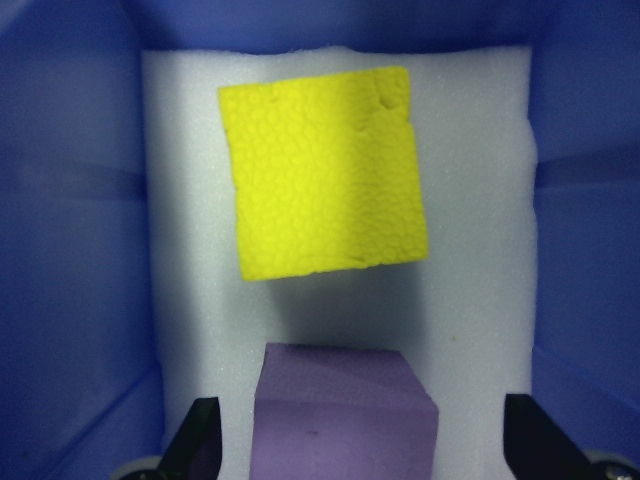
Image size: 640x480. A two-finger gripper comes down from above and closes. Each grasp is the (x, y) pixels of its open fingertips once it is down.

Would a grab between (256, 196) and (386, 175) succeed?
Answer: No

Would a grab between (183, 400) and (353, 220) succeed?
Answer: No

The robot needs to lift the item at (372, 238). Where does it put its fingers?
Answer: [[213, 195], [428, 169]]

